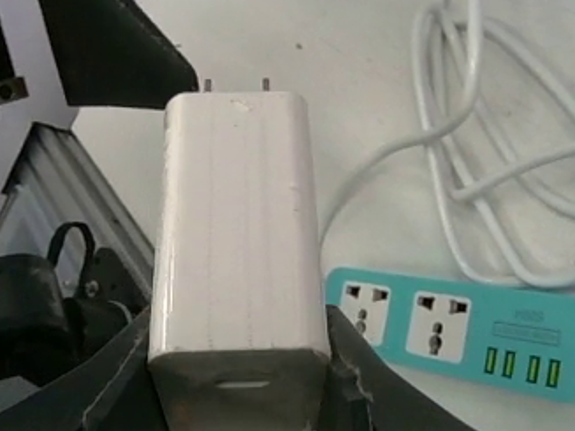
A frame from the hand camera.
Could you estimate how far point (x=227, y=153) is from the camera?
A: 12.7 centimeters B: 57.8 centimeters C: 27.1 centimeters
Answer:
A
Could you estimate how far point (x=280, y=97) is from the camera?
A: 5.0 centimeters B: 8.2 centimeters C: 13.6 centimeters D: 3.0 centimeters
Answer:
C
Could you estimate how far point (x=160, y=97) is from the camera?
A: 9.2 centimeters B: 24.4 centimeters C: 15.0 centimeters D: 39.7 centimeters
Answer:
B
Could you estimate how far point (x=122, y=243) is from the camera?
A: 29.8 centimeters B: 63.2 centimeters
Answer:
B
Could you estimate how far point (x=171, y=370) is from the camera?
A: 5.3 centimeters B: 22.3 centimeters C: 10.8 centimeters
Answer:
C
